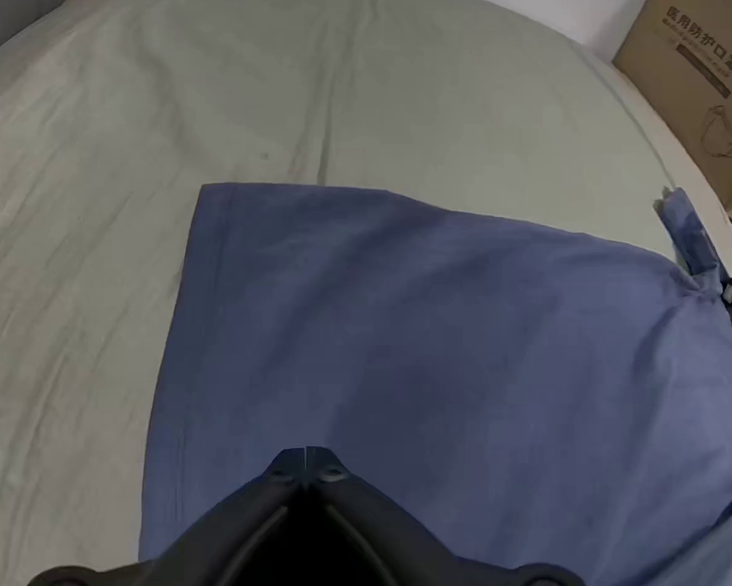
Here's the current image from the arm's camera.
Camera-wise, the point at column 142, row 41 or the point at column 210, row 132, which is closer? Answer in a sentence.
Comparing the point at column 142, row 41 and the point at column 210, row 132, the smaller distance from the camera belongs to the point at column 210, row 132.
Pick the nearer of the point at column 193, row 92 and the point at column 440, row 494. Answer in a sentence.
The point at column 193, row 92 and the point at column 440, row 494 differ in depth, and the closer of them is the point at column 440, row 494.
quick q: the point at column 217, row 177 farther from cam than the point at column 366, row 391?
yes
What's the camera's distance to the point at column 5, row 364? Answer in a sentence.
The point at column 5, row 364 appears at a camera distance of 10.4 cm.
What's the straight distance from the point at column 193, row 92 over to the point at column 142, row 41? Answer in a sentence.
The distance separating the point at column 193, row 92 and the point at column 142, row 41 is roughly 15.6 cm.
